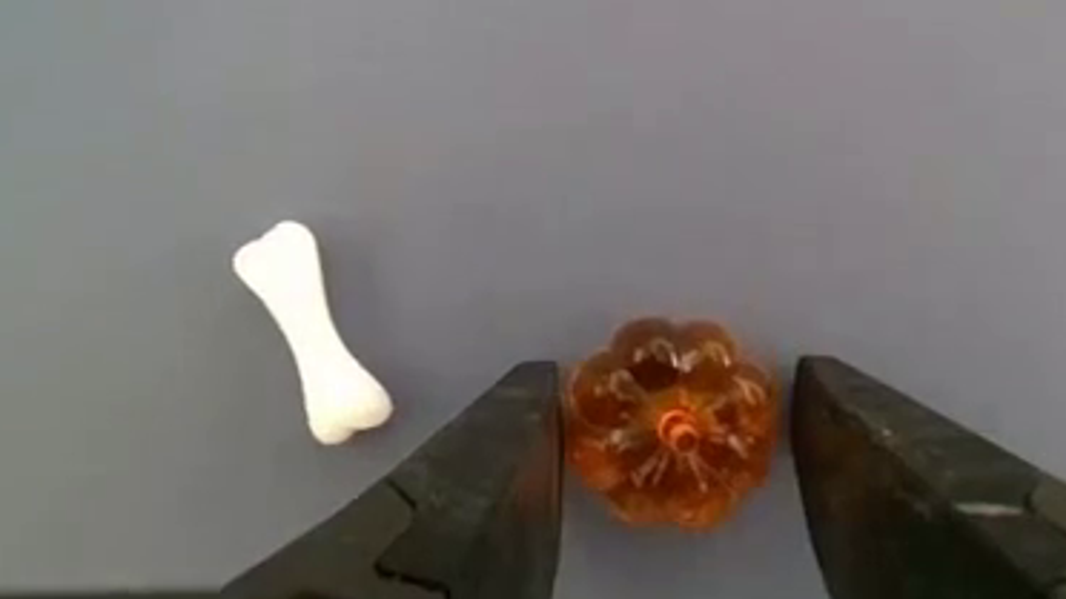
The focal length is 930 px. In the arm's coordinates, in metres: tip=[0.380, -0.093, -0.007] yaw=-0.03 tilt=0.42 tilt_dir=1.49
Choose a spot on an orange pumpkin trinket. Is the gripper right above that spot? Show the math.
Orange pumpkin trinket: at (669, 425)
Spot straight below the gripper: (671, 413)
Gap right in the picture ≈ -0.001 m
Gap up in the picture ≈ 0.000 m
Picture right, in the arm's axes = (cos(yaw), sin(yaw)) = (cos(-0.03), sin(-0.03)) = (1.000, -0.030)
Picture up, in the arm's axes = (-sin(yaw), cos(yaw)) = (0.030, 1.000)
Move = gap right × picture right + gap up × picture up = -0.001 × (1.000, -0.030) + 0.000 × (0.030, 1.000) = (-0.001, 0.000) m
New position = tip + move = (0.380, -0.093) + (-0.001, 0.000) = (0.379, -0.093) m
Length of the move = √((-0.001)² + 0.000²) = 0.001 m
Lined up (within 0.02 m)? 0.001 < 0.02, so yes
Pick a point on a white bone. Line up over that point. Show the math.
White bone: at (308, 365)
Spot straight below the gripper: (671, 413)
Gap right in the picture ≈ -0.041 m
Gap up in the picture ≈ 0.006 m
Picture right, in the arm's axes = (cos(yaw), sin(yaw)) = (cos(-0.03), sin(-0.03)) = (1.000, -0.030)
Picture up, in the arm's axes = (-sin(yaw), cos(yaw)) = (0.030, 1.000)
Move = gap right × picture right + gap up × picture up = -0.041 × (1.000, -0.030) + 0.006 × (0.030, 1.000) = (-0.041, 0.007) m
New position = tip + move = (0.380, -0.093) + (-0.041, 0.007) = (0.339, -0.086) m
Length of the move = √((-0.041)² + 0.007²) = 0.042 m
Lined up before the move (within 0.02 m)? 0.042 ≥ 0.02, so no
